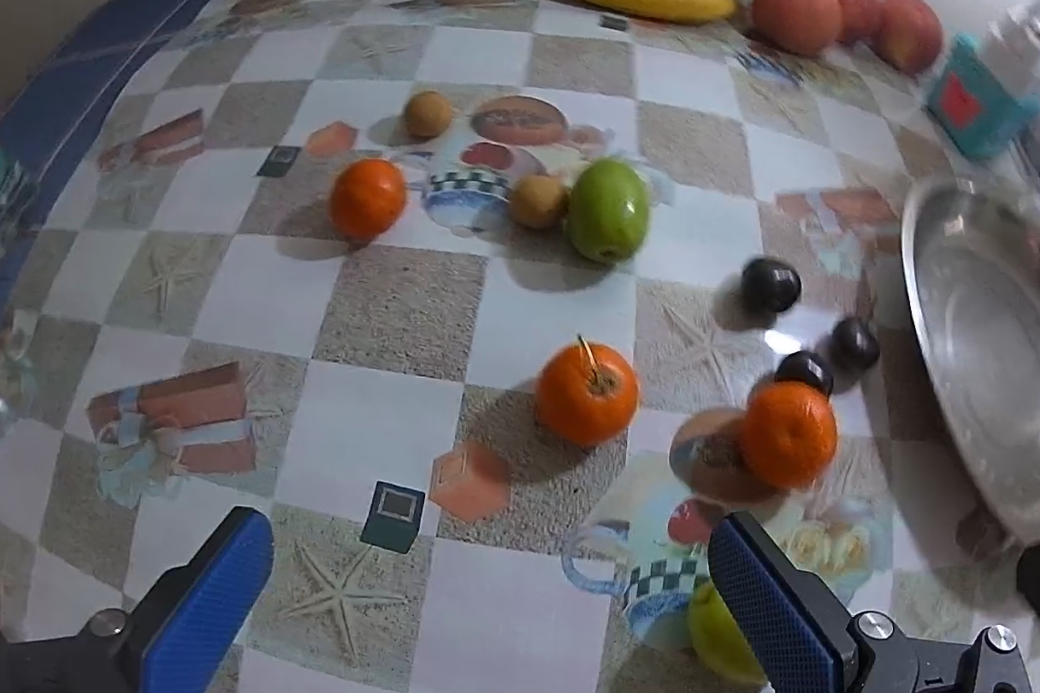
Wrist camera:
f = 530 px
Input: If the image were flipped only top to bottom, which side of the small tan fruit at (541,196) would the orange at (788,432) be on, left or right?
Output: Right
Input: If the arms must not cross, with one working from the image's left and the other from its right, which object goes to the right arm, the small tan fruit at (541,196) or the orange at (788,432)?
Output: The orange
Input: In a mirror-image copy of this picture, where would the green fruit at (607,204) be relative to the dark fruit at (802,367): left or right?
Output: Right
